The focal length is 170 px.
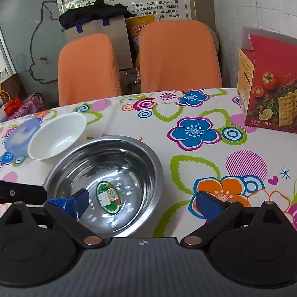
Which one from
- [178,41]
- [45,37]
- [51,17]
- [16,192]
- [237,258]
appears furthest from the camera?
[45,37]

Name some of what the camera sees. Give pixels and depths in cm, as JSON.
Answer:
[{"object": "desk", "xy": [190, 146], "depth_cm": 25.3}, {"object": "cracker box", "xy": [281, 91], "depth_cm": 19.5}]

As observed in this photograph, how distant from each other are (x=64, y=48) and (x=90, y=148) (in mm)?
833

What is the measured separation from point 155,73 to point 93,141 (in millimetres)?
650

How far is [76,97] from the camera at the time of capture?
83.5 centimetres

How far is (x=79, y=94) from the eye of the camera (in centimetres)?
82.8

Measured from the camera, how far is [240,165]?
0.212 m

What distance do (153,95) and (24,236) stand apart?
1.238 feet

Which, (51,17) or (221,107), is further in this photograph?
(51,17)

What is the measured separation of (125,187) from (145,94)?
265mm

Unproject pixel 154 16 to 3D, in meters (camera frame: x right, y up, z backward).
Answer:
(0.047, 0.904, -0.916)

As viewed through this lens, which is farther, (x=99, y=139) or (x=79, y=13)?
(x=79, y=13)

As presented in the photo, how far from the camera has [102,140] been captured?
198 mm

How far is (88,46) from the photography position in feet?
2.266

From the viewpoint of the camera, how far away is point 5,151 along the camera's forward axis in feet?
1.085

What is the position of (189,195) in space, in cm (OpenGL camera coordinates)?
(4.9, -5.6, -19.7)

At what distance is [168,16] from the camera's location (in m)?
0.916

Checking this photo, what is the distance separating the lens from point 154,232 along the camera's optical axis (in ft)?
0.558
